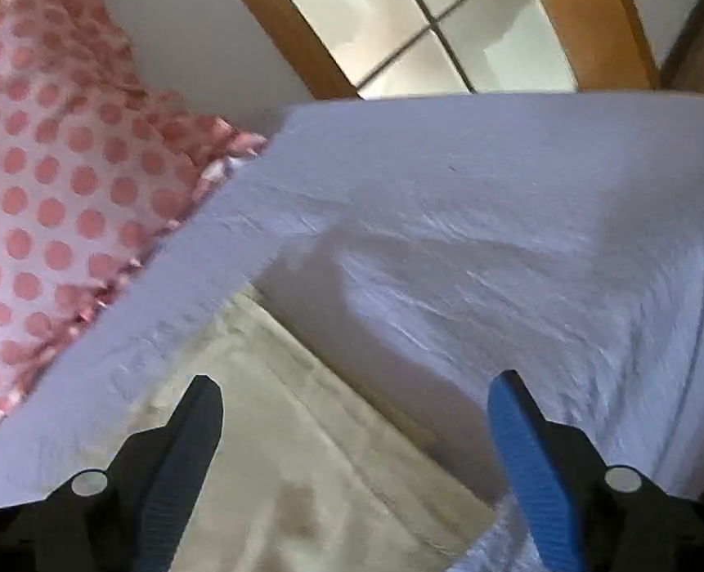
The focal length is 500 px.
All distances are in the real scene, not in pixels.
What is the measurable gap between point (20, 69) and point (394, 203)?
44.7 centimetres

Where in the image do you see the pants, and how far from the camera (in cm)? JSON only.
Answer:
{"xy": [291, 498], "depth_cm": 16.8}

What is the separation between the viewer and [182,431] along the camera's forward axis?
3.68 inches

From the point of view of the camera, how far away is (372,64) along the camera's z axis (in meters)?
1.138

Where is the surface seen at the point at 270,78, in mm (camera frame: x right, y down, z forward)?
(-122, -308, 700)

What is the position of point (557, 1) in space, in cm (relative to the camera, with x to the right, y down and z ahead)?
(64.0, -87.3, 128.9)

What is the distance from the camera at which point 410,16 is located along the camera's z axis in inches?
44.95

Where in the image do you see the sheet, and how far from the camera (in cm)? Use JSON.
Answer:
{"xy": [561, 253], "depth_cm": 17.7}

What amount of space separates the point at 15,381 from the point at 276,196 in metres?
0.345

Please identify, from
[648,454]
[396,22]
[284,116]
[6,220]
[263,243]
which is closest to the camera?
[648,454]

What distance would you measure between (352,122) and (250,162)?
135 millimetres

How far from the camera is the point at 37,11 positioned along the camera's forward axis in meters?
0.433

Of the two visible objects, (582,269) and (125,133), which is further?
(125,133)

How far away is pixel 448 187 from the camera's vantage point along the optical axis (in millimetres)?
251

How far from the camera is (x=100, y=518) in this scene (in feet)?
0.229

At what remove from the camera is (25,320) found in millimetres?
422

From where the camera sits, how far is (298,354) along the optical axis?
224mm

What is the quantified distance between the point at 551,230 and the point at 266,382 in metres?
0.139

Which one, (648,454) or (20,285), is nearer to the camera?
(648,454)
